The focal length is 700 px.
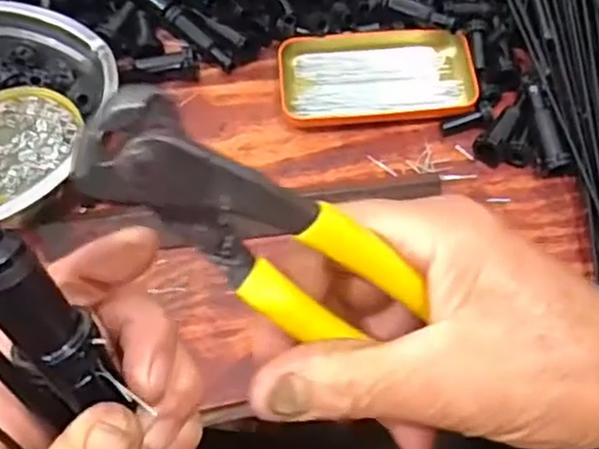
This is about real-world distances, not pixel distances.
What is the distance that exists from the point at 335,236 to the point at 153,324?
7.7 centimetres

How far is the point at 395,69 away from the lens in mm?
541

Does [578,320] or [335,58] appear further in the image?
[335,58]

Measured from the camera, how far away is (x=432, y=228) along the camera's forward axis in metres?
0.202

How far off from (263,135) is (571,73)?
231mm

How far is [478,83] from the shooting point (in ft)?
1.680

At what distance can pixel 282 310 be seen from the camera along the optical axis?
21.0 cm

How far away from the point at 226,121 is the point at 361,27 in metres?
0.130

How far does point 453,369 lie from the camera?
19.1cm

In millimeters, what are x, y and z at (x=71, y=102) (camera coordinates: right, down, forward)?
(-157, -84, 495)

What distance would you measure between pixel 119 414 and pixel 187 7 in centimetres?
42.2

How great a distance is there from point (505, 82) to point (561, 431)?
378mm

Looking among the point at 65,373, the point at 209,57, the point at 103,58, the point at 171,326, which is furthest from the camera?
the point at 209,57

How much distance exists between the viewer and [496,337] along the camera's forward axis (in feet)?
0.627

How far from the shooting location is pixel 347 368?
201mm

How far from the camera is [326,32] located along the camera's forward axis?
53.8cm

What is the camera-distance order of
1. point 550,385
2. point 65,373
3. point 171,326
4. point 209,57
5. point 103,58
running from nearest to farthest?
point 550,385 → point 65,373 → point 171,326 → point 103,58 → point 209,57

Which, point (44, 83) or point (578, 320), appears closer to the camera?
point (578, 320)

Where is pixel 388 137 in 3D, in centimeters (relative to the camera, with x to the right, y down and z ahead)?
(6.6, -6.4, 51.5)

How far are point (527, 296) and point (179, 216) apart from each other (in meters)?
0.099

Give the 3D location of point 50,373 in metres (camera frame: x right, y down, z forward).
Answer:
(-0.071, 0.043, 0.209)

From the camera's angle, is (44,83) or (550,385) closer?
(550,385)

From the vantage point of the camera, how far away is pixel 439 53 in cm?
54.3
